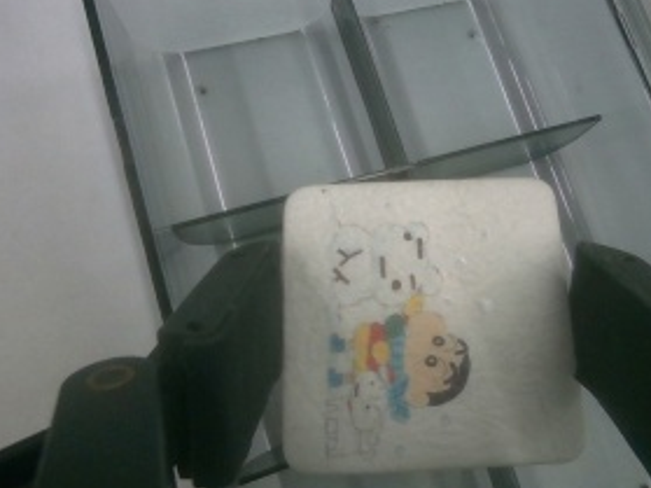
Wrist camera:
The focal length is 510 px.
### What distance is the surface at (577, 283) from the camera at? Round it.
8 cm

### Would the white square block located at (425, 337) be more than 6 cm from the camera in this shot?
yep

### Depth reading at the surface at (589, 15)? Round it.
13 cm

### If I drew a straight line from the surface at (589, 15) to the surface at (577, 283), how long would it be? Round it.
9 cm

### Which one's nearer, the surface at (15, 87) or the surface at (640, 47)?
the surface at (640, 47)

